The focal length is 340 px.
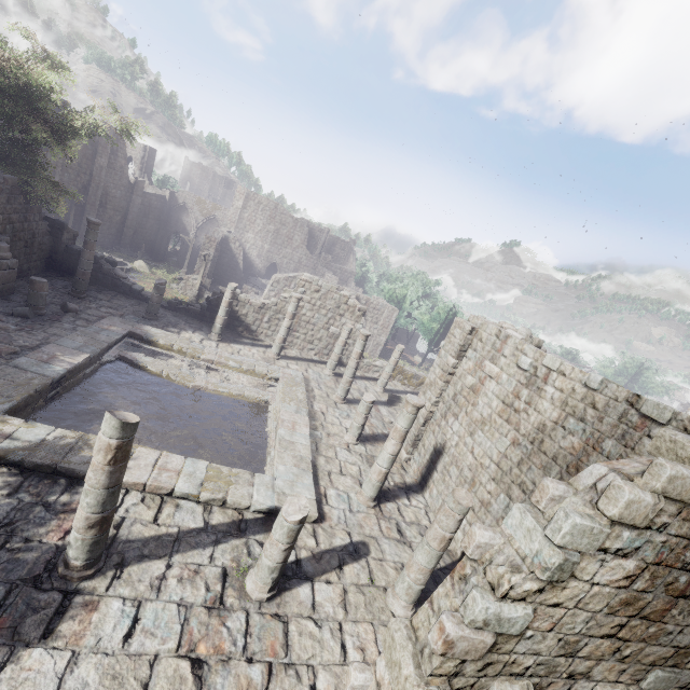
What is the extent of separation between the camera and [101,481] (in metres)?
5.68

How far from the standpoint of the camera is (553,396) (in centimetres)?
960

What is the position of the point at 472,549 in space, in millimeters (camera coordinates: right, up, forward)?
(1515, -2422, 4090)

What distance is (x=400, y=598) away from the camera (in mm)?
8078

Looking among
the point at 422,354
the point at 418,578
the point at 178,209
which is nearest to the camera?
the point at 418,578

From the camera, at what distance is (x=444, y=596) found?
425 cm

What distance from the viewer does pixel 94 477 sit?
5.65 meters

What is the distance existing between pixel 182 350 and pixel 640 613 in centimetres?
1654

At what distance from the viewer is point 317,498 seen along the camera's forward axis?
10.7 m

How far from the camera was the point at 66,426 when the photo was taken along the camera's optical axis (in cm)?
972

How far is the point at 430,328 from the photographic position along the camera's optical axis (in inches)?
1598

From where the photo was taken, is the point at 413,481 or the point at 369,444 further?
the point at 369,444

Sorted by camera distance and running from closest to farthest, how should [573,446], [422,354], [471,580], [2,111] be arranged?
[471,580], [573,446], [2,111], [422,354]

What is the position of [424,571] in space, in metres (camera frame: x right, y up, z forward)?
(1.80, -5.16, 7.84)

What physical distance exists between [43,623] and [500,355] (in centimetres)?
1273

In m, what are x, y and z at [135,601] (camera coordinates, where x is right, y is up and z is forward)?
(-3.81, -4.65, 6.27)

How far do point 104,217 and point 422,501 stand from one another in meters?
44.6

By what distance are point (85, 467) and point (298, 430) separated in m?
6.73

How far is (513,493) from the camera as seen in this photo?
9.74 m

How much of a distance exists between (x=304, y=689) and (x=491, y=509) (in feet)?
21.9

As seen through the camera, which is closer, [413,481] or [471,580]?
[471,580]

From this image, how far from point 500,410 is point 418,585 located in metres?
5.78

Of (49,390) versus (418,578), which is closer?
(418,578)
